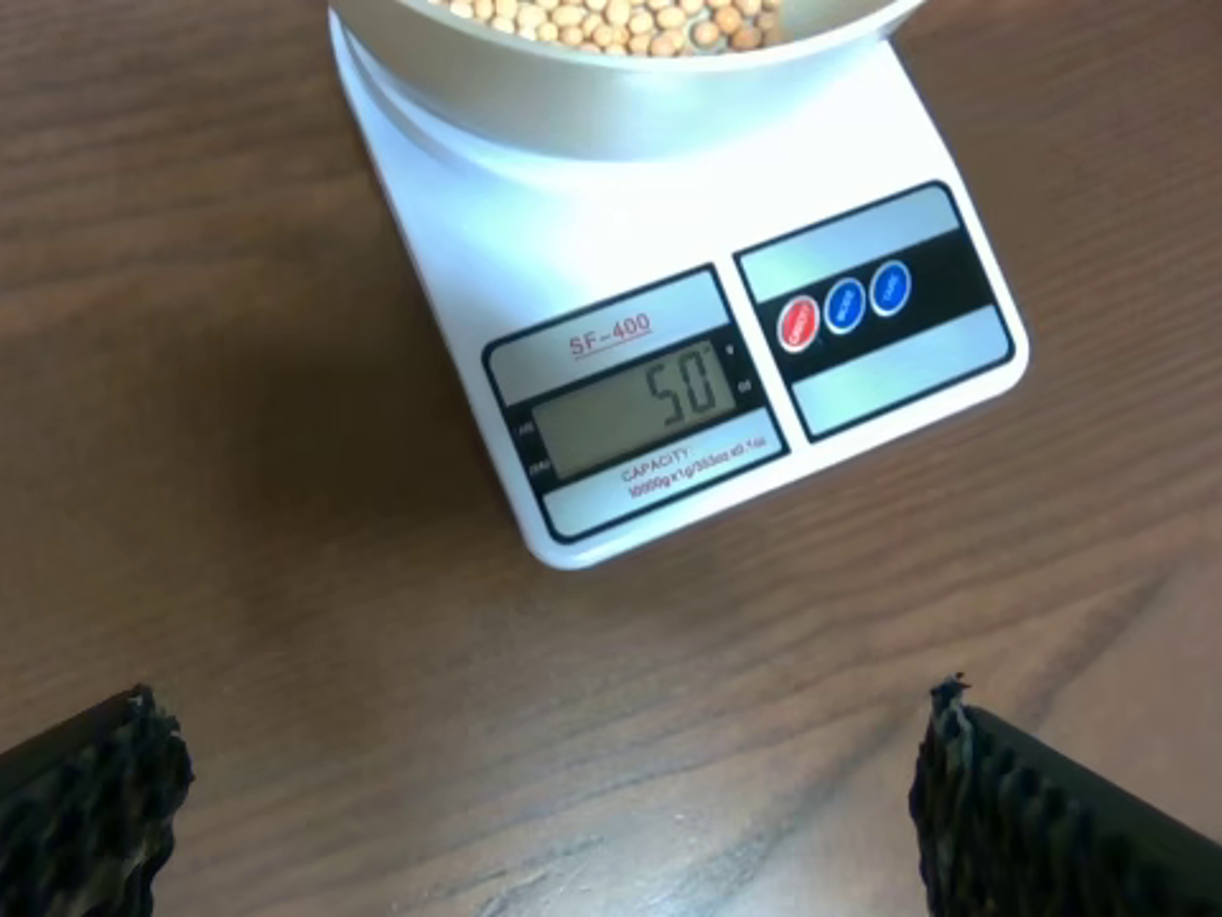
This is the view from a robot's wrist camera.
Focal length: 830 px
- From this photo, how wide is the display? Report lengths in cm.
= 1.9
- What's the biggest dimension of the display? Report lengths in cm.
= 5.1
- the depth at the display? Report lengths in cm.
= 21.7
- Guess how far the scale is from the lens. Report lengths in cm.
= 22.1
